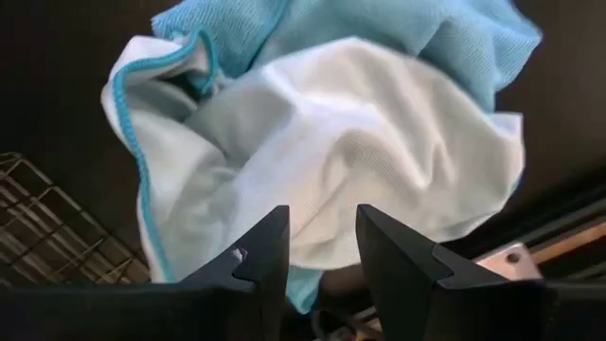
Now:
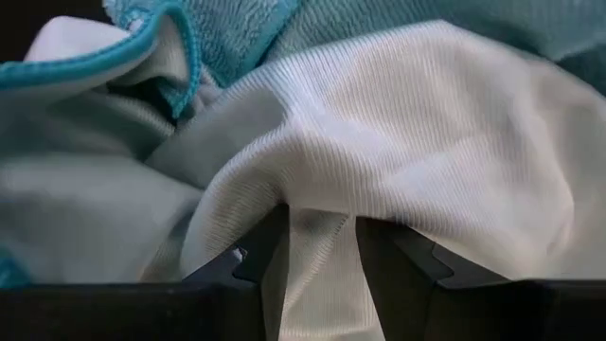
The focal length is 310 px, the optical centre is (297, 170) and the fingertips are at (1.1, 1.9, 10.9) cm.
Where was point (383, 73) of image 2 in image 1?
[327, 69]
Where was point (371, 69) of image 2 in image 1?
[320, 67]
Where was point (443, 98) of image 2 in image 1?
[360, 81]
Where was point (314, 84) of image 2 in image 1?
[290, 77]
